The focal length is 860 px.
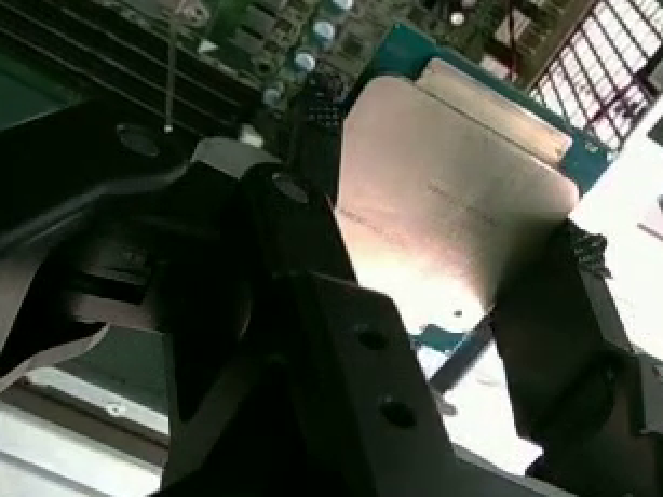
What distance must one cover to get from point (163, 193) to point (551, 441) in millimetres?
67

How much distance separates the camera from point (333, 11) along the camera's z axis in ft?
1.087

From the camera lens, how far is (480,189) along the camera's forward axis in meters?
0.144

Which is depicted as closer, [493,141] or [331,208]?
[331,208]

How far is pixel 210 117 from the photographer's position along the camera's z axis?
0.355 metres

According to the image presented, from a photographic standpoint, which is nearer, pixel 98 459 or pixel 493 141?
pixel 493 141

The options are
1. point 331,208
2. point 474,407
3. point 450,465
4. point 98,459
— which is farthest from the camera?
point 98,459

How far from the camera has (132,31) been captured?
33.9cm

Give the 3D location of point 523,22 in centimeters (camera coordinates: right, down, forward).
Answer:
(7.1, -8.3, 31.5)

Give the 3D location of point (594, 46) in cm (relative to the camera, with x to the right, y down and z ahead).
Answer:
(8.5, -6.5, 27.3)

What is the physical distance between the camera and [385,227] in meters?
0.148

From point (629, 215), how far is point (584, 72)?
3.28 inches

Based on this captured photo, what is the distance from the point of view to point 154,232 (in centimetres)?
10.3

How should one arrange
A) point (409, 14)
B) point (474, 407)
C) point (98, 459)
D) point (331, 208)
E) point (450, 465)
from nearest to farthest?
1. point (450, 465)
2. point (331, 208)
3. point (474, 407)
4. point (409, 14)
5. point (98, 459)

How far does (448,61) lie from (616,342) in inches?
1.99

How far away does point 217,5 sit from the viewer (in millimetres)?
334

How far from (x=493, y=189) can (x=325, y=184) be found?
0.114ft

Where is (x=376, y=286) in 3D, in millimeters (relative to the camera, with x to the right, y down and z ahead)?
(8, 7, 154)

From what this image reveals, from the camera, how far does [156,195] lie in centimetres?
10.4

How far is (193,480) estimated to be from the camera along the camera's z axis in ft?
0.241

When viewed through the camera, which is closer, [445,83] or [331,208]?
[331,208]

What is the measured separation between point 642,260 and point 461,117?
303 millimetres
